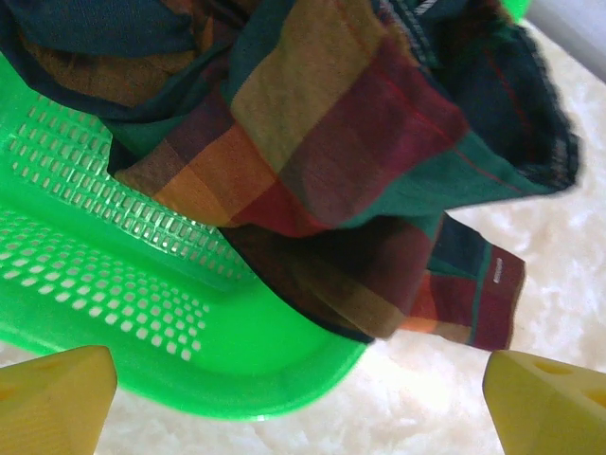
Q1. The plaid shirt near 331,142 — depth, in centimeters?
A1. It's 12.6 centimeters away.

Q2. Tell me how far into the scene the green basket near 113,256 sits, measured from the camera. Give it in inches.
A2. Maybe 8.7 inches.

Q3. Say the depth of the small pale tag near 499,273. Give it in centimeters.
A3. Approximately 29.6 centimeters.

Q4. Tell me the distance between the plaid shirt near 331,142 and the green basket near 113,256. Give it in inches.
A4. The distance is about 6.3 inches.

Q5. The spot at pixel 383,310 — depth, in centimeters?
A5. It's about 16.6 centimeters away.

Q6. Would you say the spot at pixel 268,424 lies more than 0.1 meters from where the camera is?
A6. Yes

